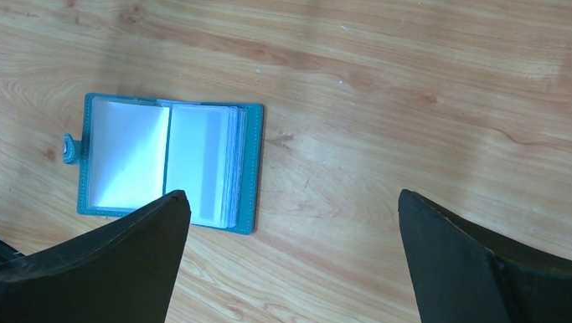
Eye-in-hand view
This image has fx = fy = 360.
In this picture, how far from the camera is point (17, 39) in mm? 401
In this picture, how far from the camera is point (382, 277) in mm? 251
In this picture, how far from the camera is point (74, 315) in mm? 74
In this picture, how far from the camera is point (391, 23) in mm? 250
